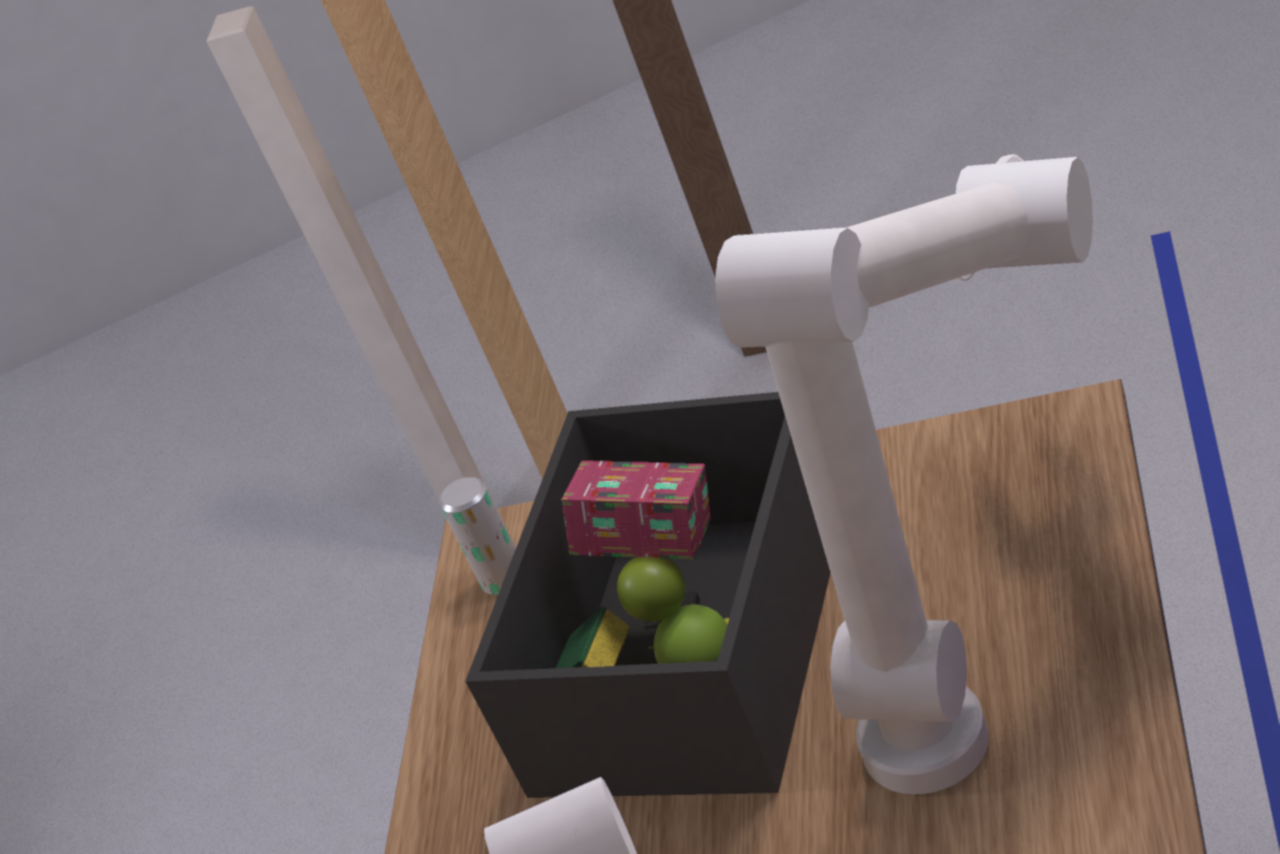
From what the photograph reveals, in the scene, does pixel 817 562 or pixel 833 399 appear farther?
pixel 817 562

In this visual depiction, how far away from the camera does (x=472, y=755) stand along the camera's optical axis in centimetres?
222.5

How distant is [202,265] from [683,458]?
2794 millimetres

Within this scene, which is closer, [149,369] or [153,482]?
[153,482]

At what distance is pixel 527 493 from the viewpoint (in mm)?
3963

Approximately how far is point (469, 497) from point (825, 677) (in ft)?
1.426

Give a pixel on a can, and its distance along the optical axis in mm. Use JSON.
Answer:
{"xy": [479, 531], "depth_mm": 2338}

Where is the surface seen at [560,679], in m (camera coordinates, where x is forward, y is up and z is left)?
(2.020, -0.231, 0.073)

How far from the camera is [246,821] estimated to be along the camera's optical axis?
11.643 ft

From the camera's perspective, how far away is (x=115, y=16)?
4532 millimetres

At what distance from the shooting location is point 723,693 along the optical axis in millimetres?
1979

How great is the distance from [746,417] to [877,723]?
0.374 metres

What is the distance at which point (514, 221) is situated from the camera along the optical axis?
15.369ft

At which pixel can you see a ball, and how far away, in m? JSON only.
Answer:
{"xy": [651, 588], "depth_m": 2.131}

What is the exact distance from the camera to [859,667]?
1950 mm

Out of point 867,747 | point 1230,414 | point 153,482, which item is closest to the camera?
point 867,747

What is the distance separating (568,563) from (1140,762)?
0.624 metres

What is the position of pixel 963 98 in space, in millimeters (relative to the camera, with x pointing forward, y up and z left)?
(4494, 669, -659)

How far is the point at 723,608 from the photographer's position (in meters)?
2.267
